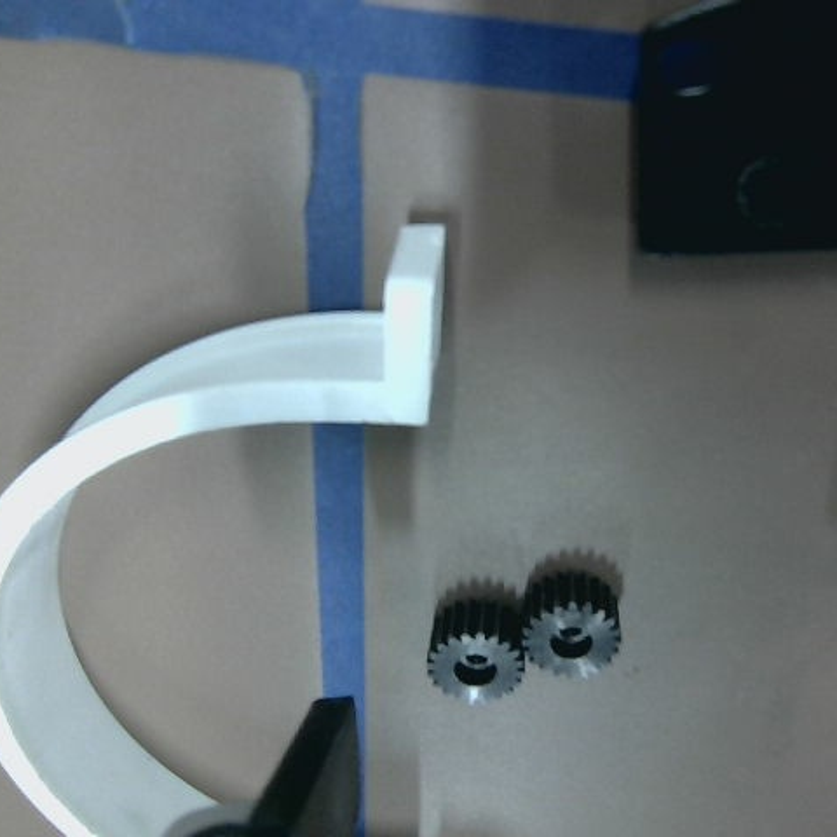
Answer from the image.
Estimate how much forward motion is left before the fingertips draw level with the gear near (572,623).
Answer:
1.4 centimeters
